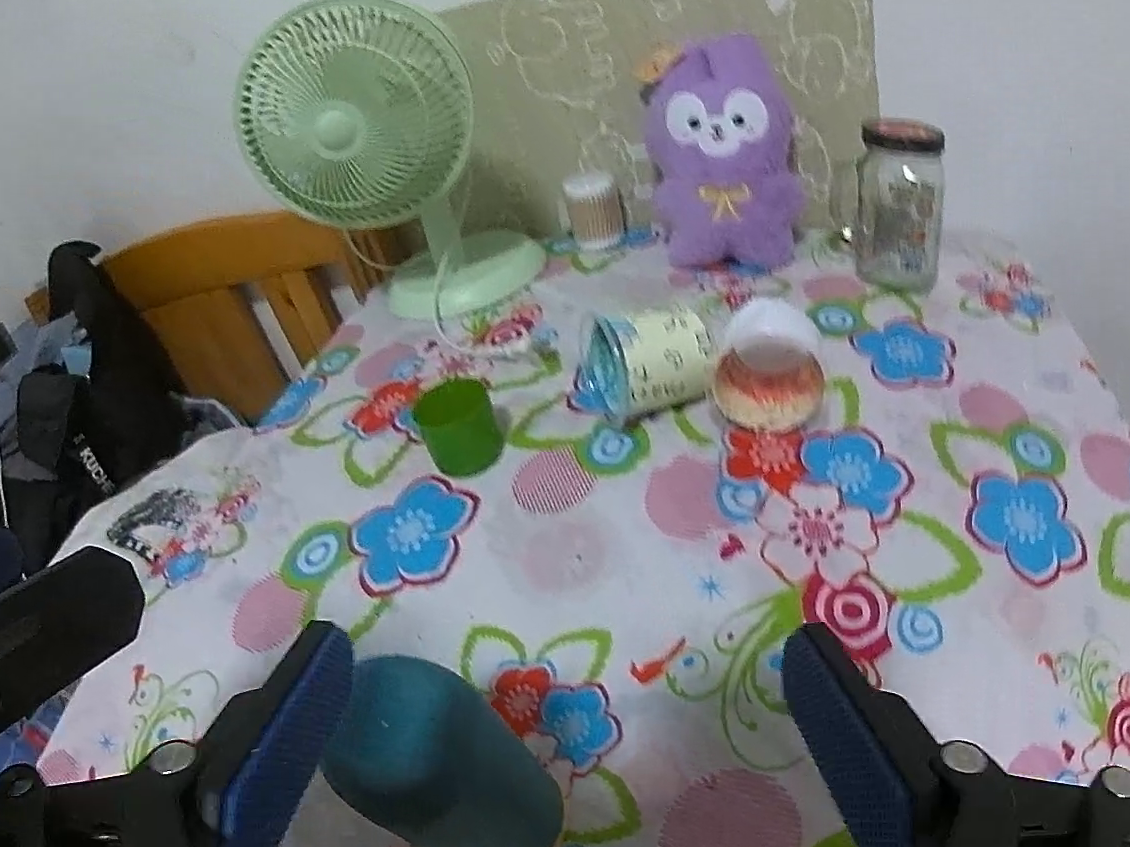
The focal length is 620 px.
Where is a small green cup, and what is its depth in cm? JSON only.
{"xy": [457, 423], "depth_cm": 37.4}
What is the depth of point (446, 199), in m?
0.564
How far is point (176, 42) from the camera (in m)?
0.546
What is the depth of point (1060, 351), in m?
0.370
